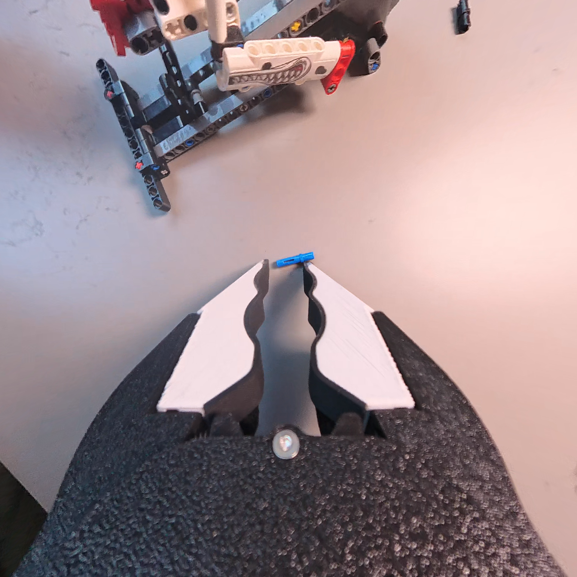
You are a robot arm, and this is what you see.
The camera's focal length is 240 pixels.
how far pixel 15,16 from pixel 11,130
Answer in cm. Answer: ~7.9 cm
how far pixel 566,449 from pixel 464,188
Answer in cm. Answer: ~16.3 cm
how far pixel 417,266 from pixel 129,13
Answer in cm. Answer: ~17.7 cm
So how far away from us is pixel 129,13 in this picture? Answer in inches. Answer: ~3.7 in
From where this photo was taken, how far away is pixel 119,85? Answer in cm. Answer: ~14.8 cm
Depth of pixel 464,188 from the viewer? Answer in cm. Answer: ~14.4 cm
